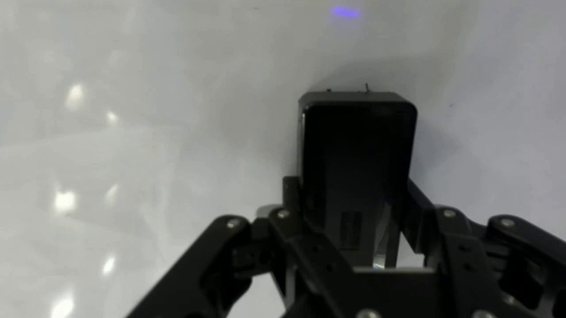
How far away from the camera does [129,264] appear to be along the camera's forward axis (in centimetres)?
17.0

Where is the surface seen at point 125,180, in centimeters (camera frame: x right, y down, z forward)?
(-7.6, 1.0, 15.4)

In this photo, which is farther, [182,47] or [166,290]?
[182,47]

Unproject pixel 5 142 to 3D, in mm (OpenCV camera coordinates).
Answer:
(-119, -7, 138)

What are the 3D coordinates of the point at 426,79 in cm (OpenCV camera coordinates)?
(6.9, -4.0, 15.9)

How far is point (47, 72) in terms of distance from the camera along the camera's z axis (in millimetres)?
132

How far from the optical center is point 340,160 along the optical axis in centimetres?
14.1

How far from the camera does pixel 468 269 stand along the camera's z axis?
87mm

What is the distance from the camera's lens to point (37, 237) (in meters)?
0.156

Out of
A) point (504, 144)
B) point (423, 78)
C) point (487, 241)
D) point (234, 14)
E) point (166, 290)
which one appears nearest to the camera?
point (166, 290)

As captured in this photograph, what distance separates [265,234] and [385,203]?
6.1cm

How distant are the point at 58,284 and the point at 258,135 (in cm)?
12.8

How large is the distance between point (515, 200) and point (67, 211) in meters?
0.245

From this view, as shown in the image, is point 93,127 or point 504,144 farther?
point 504,144

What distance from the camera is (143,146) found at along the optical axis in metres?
0.150

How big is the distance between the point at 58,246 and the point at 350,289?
0.497ft

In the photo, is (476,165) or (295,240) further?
(476,165)

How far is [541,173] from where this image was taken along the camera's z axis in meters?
0.189

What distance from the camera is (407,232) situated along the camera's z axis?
0.484 feet

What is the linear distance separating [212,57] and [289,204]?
7.2 centimetres

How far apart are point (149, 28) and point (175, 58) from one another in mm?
15

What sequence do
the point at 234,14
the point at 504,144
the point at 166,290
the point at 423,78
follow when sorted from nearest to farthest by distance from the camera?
the point at 166,290 < the point at 234,14 < the point at 423,78 < the point at 504,144

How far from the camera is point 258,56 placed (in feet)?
0.474
